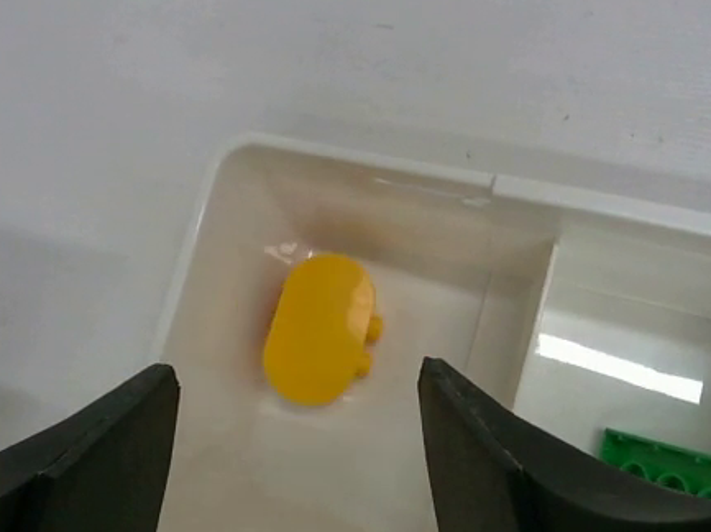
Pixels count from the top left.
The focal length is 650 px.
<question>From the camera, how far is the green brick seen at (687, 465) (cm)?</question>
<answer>approximately 23.5 cm</answer>
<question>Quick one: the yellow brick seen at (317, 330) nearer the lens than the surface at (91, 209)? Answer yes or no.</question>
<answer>yes</answer>
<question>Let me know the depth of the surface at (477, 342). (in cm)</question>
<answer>approximately 28.2 cm</answer>
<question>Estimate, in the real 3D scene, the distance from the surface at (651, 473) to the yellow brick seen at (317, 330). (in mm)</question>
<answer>approximately 137 mm</answer>
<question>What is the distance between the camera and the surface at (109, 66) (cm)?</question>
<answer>approximately 35.9 cm</answer>
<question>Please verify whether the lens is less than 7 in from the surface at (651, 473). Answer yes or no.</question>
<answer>no</answer>
